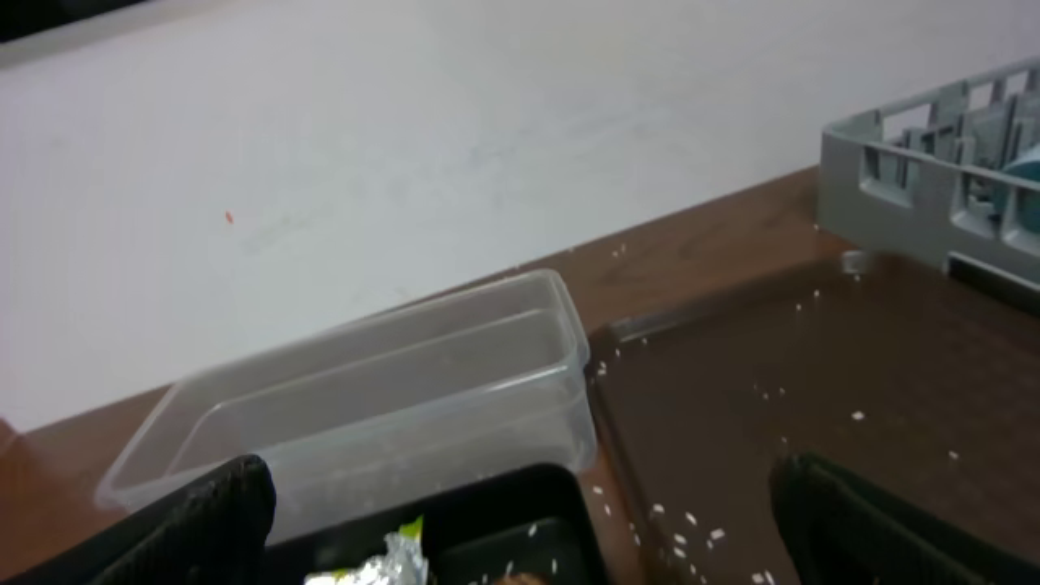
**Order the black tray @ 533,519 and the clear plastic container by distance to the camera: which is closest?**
black tray

